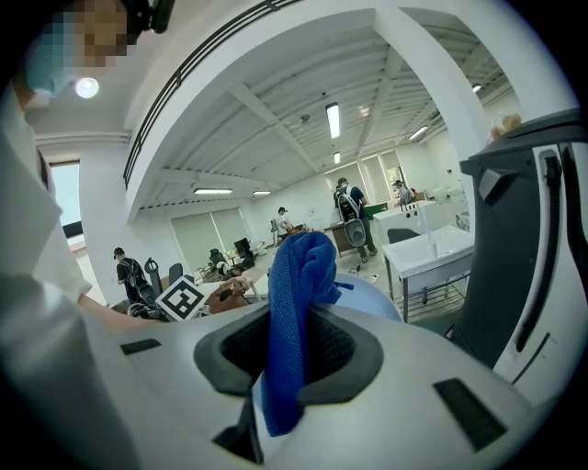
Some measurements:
> How far does the spot at (302, 222) lie from the point of view of this shot? I need it in meters.
Roughly 5.07 m
> What's the range from the camera to the spot at (262, 196)? I need it in meters.
Roughly 4.95 m
> depth of the spot at (409, 285)
I need it in meters.
Roughly 0.69 m
> Distance of the soft cloth at (299, 274) from the lens? I need it in meters.
Roughly 0.10 m
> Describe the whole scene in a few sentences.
A gripper in the foreground holds a bunched blue cloth above a pale surface. Behind it is a bright, white-walled room with strip lights on the ceiling, where several people are standing or working. A white sink-like table stands to the right, and a black-and-white square marker is on the left.
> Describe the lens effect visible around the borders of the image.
Fisheye distortion with dark corners
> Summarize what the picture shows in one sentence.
A gripper holds a blue cloth in a large white room with several people in the background.
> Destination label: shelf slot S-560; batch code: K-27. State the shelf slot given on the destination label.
S-560
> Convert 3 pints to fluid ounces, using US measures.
Three US pints equal 48 US fluid ounces.
